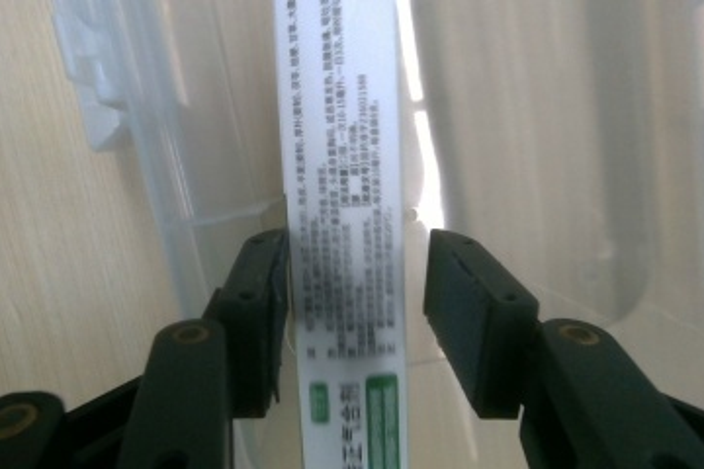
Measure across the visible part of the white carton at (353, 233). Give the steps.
True size ≈ 2.6 cm
Edges: (289, 236), (401, 232)
Size in the image = sqrt((401 - 289)^2 + (236 - 232)^2) = 112 px
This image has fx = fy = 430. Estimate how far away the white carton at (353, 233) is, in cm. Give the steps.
Distance from the camera = focal length * true size / size in the image = 430 * 2.6 / 112 = 10.0 cm
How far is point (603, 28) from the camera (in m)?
0.186
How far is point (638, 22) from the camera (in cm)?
18.6
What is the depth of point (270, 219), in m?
0.195
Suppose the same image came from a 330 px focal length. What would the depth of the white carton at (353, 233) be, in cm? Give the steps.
Distance from the camera = focal length * true size / size in the image = 330 * 2.6 / 112 = 7.7 cm
